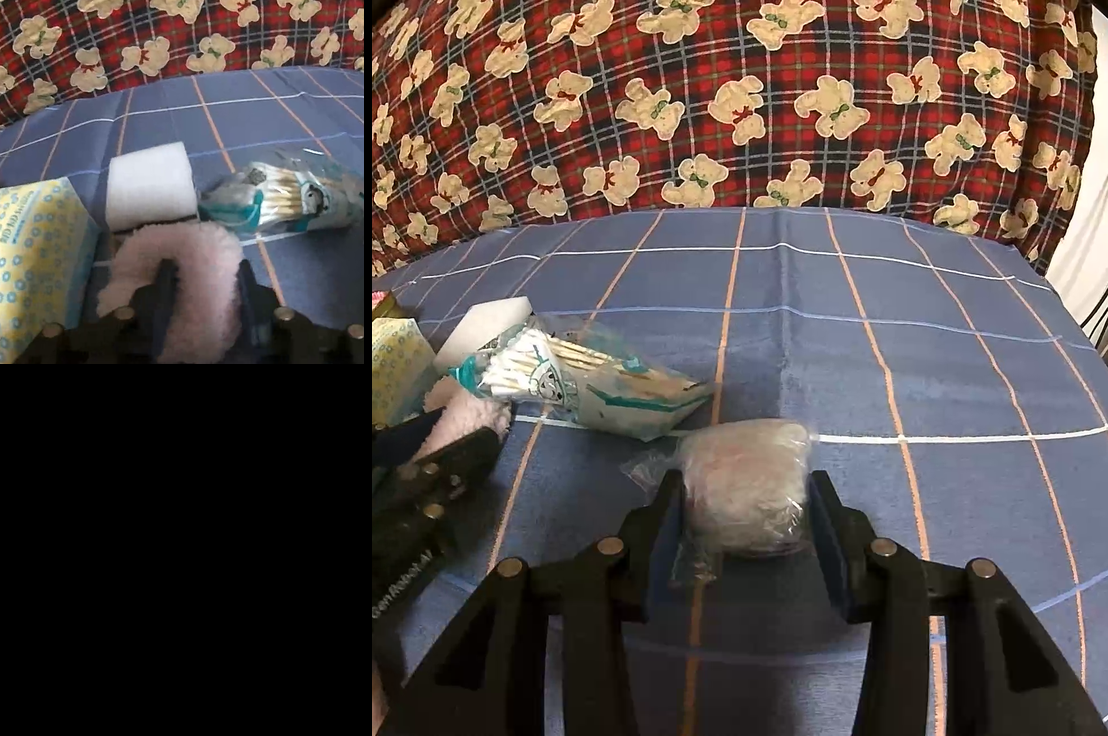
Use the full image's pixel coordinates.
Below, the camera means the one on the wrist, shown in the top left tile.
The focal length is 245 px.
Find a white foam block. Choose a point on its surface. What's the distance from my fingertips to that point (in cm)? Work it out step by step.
Where the fingertips would meet: at (204, 269), depth ≈ 13.1 cm
White foam block: at (150, 184), depth ≈ 13.2 cm
Ahead = object depth - fingertip depth = 13.2 - 13.1 = 0.1 cm
Right of the fingertips ≈ -3.0 cm
Down from the fingertips ≈ -4.6 cm
Straight-line distance = √(ahead² + right² + down²) = √(0.1² + (-3.0)² + (-4.6)²) = 5.5 cm
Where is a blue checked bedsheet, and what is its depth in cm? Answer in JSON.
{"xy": [312, 124], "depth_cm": 22.8}
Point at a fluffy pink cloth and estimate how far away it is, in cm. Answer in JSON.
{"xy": [188, 252], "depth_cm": 11.2}
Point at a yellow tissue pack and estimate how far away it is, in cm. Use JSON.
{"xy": [4, 273], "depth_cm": 7.5}
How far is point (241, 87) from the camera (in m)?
0.292
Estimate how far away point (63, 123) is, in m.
0.269
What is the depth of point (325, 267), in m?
0.130
